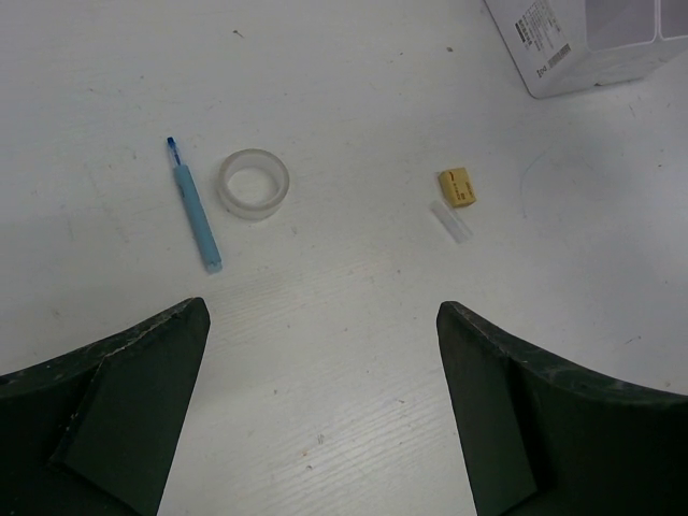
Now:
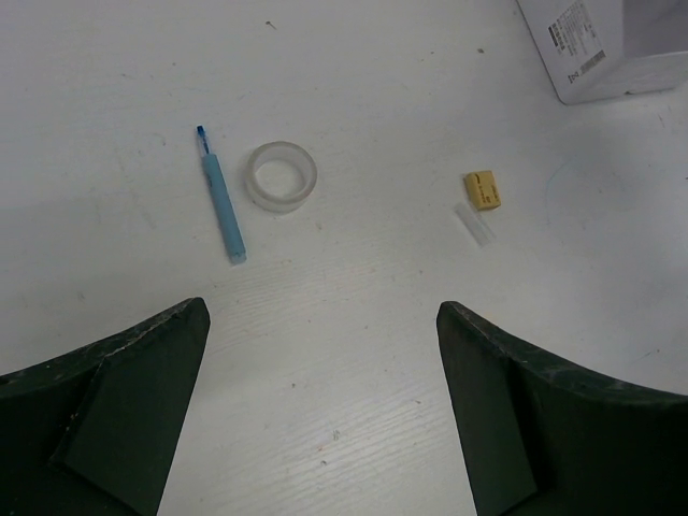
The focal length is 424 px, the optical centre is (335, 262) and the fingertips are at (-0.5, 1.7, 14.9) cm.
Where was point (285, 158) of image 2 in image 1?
[257, 165]
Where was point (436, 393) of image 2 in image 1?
[420, 392]
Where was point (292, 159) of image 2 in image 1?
[265, 166]
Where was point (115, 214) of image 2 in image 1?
[88, 229]
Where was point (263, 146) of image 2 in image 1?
[235, 154]
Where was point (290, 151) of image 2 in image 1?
[262, 158]
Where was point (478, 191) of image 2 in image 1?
[453, 189]
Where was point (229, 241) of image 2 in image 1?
[205, 251]
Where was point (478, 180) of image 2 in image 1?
[452, 177]
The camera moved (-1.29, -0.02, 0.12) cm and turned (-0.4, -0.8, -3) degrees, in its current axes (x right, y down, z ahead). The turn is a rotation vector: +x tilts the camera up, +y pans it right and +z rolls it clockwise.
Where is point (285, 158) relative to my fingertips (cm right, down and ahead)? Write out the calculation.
In image 1: (257, 165)
Lens distortion: small
Without the rotation = (257, 165) rotated by (0.4, 0.8, 3) degrees = (268, 158)
Shift in x = 268 - 285 = -17 px
Pixels from centre = 268 - 335 = -67 px
Depth = (focal length × move right - pixels from centre × move ahead) / shift = (424 × (-1.29) - (-67) × 0.12) / (-17) = (-546.96 - (-8.04)) / (-17) = -538.92 / (-17) = 31.7 cm
Right of the camera = (x - centre x) × depth / focal length = (285 - 335) × 31.7 / 424 = -3.7 cm
Down from the camera = (y - centre y) × depth / focal length = (158 - 262) × 31.7 / 424 = -7.8 cm
From the fingertips = (right, down, depth) - fingertips = (-3.7, -7.8, 31.7) - (-0.5, 1.7, 14.9) = (-3.2, -9.5, 16.8) cm
Is that point where the fingertips would close? no
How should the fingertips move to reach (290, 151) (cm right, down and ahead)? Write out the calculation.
In image 1: (262, 158)
Lens distortion: small, but the parallax is too slight for a reliable depth
Depth ≈ 31.2 cm
Right of the camera = (x - centre x) × depth / focal length = (290 - 335) × 31.2 / 424 = -3.3 cm
Down from the camera = (y - centre y) × depth / focal length = (151 - 262) × 31.2 / 424 = -8.2 cm
From the fingertips = (right, down, depth) - fingertips = (-3.3, -8.2, 31.2) - (-0.5, 1.7, 14.9) = (-2.8, -9.9, 16.3) cm
Is that point where the fingertips would close? no
